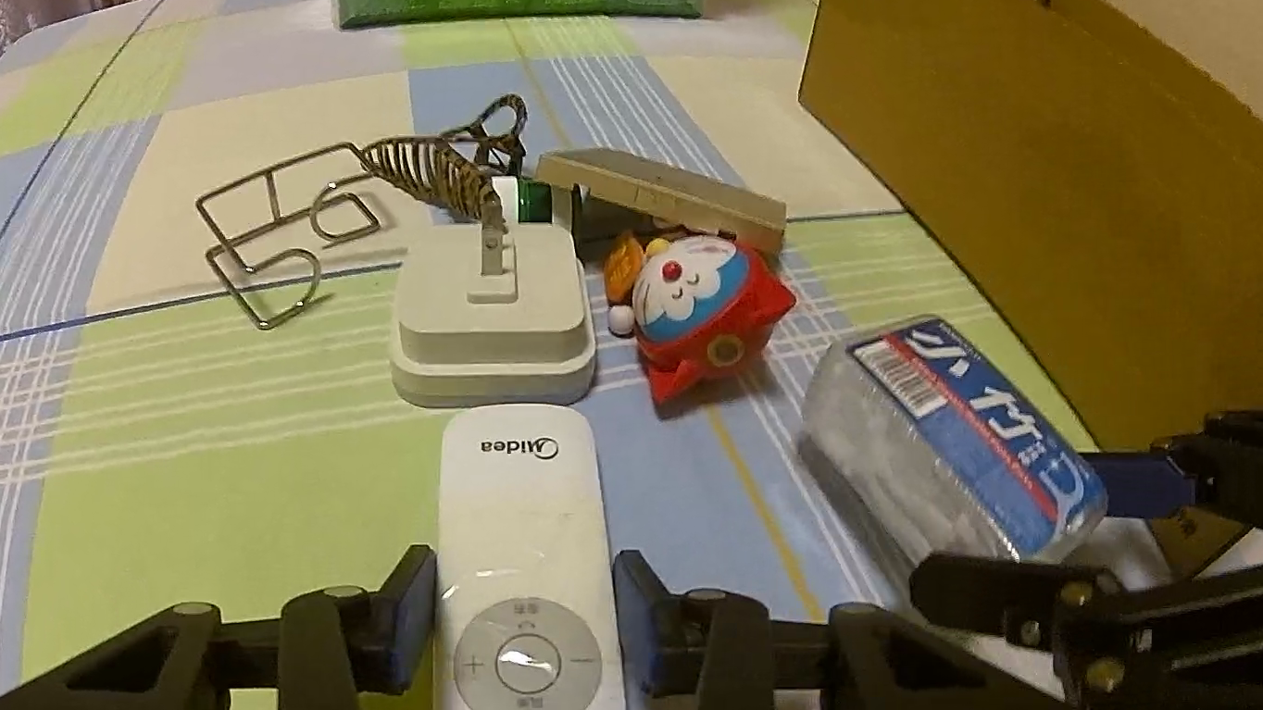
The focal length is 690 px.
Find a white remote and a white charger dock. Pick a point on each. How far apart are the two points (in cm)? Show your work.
White remote: pixel (526, 612), depth ≈ 14.4 cm
White charger dock: pixel (490, 319), depth ≈ 20.1 cm
Offset across the image ≈ 7.0 cm
Depth offset = 20.1 − 14.4 = 5.7 cm
Straight-line distance = √(offset across the image² + depth offset²) = √(7.0² + 5.7²) = 9.0 cm
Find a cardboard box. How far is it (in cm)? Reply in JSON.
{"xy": [1107, 194], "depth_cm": 18.0}
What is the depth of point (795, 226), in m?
0.285
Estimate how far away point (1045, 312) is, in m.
0.228
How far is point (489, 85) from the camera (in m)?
0.354
